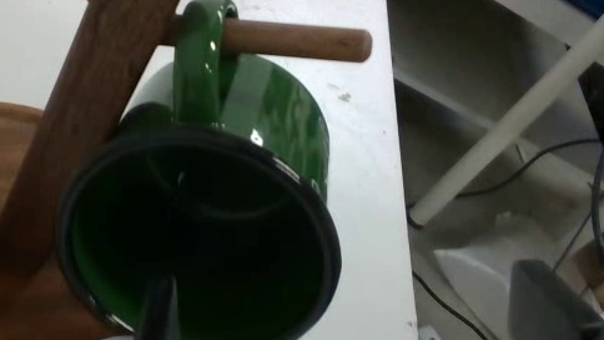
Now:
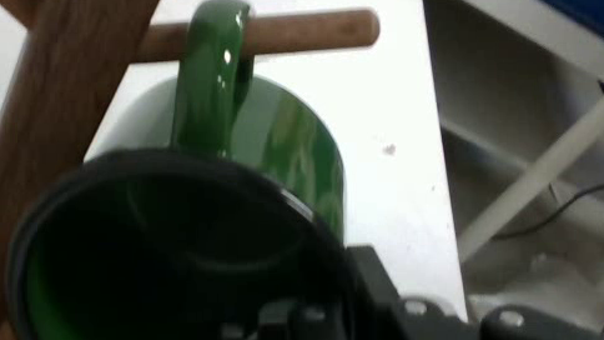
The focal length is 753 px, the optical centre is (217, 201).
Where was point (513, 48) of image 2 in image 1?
[481, 11]
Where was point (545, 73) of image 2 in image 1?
[512, 35]
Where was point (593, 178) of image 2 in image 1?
[554, 136]
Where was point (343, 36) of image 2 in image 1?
moved
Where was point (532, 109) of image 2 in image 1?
[497, 70]
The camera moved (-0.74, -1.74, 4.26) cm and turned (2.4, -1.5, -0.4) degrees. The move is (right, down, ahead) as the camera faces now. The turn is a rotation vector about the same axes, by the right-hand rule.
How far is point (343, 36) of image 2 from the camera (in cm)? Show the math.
Match in image 1: it moved, so can't triangulate
Estimated depth ≈ 18.8 cm
